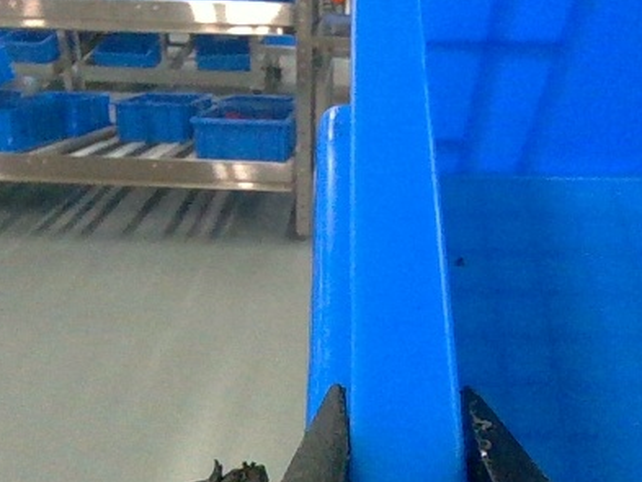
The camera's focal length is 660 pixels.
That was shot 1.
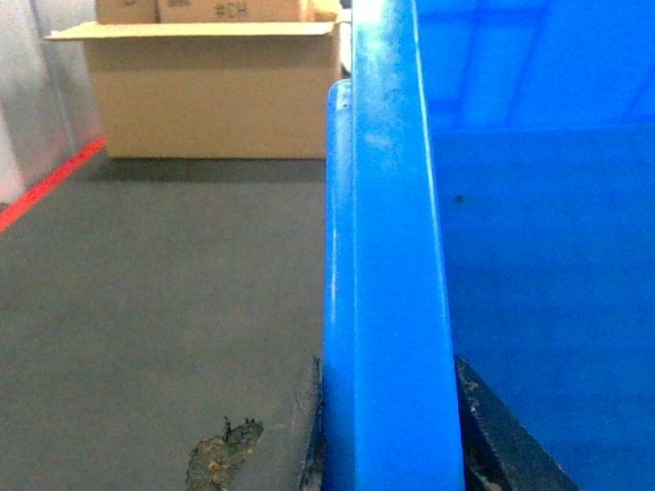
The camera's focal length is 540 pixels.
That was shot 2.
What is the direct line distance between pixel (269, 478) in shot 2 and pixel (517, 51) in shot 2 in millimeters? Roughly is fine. About 235 millimeters apart.
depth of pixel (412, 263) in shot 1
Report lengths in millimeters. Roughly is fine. Pixel (412, 263) in shot 1 sits about 103 millimeters away.
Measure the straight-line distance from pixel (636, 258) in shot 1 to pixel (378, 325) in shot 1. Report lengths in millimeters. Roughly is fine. They're about 228 millimeters apart.
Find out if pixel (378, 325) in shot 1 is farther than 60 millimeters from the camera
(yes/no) yes
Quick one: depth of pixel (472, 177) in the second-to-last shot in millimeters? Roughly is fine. Pixel (472, 177) in the second-to-last shot sits about 309 millimeters away.
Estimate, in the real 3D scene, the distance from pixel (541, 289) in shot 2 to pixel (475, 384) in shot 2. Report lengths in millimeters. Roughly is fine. My estimate is 187 millimeters.
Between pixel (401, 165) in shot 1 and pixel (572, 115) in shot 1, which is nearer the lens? Pixel (401, 165) in shot 1 is closest.
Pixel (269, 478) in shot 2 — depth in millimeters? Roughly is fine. 71 millimeters.
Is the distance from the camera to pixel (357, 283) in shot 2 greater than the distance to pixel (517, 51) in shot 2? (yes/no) no
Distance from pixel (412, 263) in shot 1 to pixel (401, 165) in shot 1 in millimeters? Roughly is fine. About 19 millimeters apart.
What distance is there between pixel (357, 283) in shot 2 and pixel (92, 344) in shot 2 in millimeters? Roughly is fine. About 578 millimeters apart.
